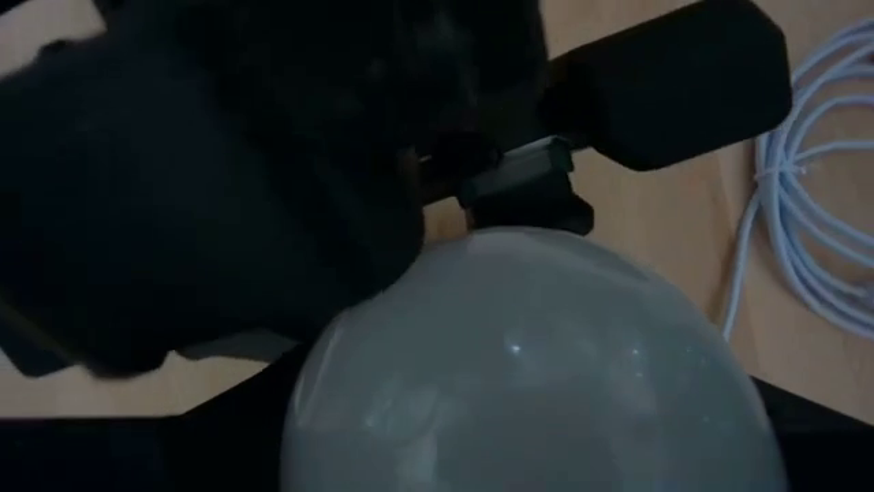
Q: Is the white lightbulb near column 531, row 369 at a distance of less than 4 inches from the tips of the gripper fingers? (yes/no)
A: yes
